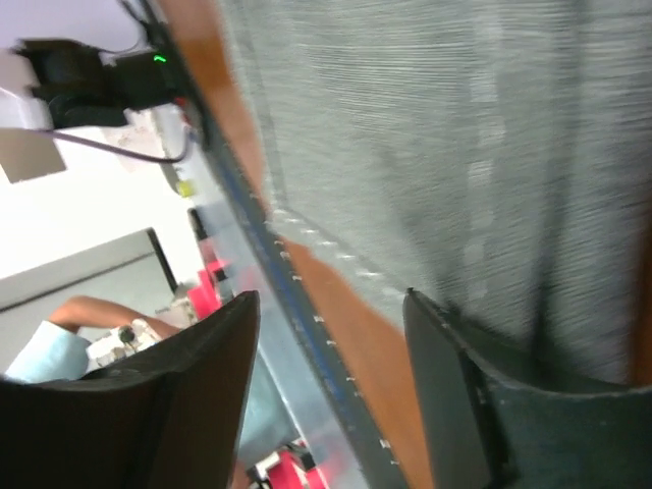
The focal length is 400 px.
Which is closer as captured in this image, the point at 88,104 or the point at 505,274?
the point at 505,274

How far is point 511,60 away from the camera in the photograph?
88 millimetres

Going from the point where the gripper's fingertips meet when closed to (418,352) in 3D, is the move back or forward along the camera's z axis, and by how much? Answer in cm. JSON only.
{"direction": "back", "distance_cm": 2.4}

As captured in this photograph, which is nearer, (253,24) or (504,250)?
(504,250)

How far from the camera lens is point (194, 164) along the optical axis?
0.65m

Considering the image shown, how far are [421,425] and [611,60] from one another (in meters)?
0.21

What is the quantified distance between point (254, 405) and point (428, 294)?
3.423 ft

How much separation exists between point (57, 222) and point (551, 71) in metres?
2.86

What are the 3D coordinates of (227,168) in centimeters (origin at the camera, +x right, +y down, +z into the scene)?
(-11.4, -8.8, 43.0)

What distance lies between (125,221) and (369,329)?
270.6cm

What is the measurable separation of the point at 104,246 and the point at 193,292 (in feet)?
6.15

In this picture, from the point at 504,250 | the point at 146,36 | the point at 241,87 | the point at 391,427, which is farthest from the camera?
the point at 146,36

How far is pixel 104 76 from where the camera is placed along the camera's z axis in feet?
1.40

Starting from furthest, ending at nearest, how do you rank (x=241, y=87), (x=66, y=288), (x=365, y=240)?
1. (x=66, y=288)
2. (x=241, y=87)
3. (x=365, y=240)

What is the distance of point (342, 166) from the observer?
0.601 ft

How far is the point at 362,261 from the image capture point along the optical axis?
201mm

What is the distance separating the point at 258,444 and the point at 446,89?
3.741 ft

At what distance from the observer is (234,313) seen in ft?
0.39

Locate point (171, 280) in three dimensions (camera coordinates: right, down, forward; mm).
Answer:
(-1118, 205, 2748)

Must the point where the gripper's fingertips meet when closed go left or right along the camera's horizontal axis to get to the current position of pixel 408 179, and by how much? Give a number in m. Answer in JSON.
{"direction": "right", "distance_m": 0.027}

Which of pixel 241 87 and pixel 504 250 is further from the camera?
pixel 241 87

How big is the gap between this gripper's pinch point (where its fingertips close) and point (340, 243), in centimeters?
7.3

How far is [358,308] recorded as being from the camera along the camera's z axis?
0.25m

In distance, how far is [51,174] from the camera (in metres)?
1.13

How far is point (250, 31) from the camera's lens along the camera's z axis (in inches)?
8.55

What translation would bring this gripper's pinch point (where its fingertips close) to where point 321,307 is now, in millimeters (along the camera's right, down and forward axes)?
(-9, 28, 180)

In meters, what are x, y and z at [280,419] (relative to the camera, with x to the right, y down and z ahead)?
(-0.147, 0.462, 1.096)
